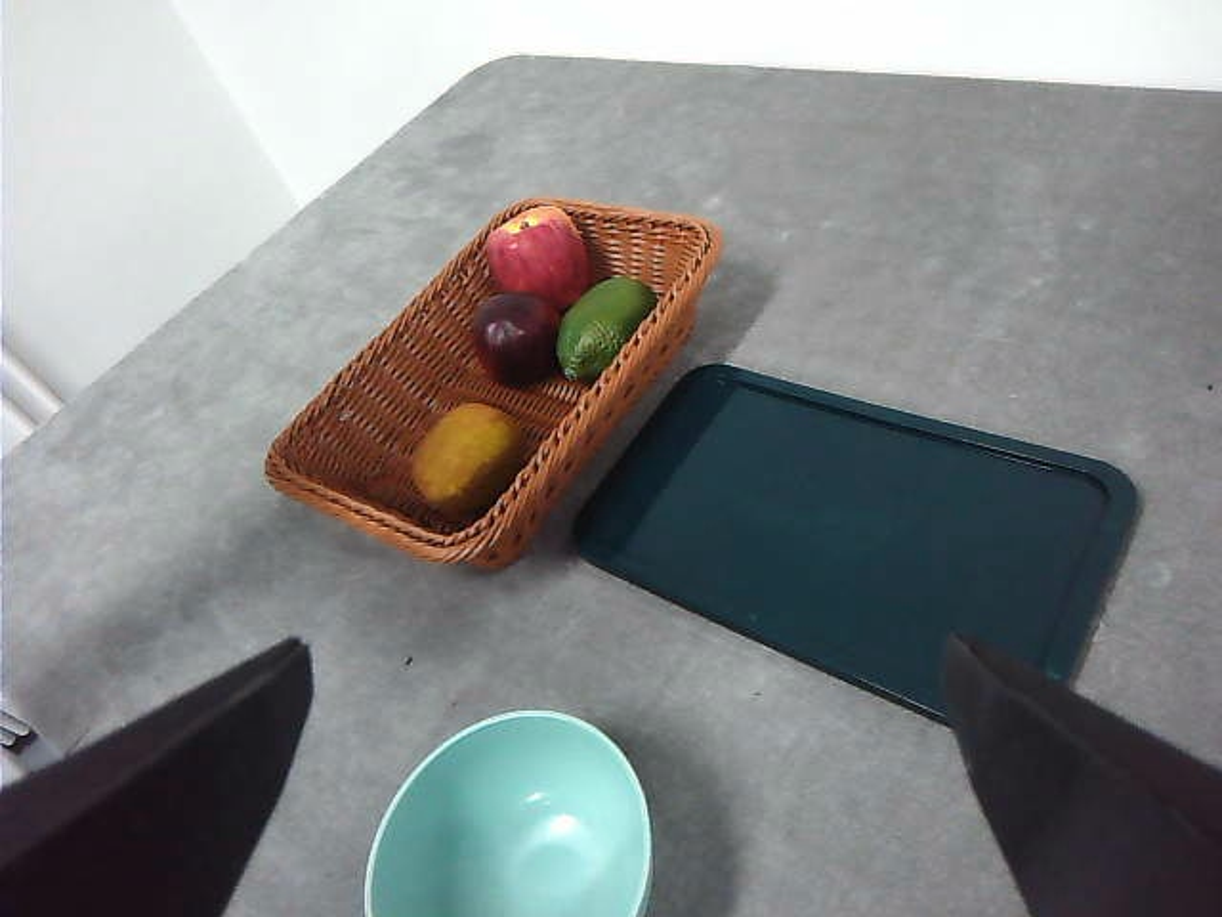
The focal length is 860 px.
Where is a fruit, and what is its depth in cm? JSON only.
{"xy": [466, 451], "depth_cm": 50.0}
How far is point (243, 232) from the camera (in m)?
1.503
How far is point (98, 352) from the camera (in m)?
1.397
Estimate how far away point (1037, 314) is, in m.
0.522
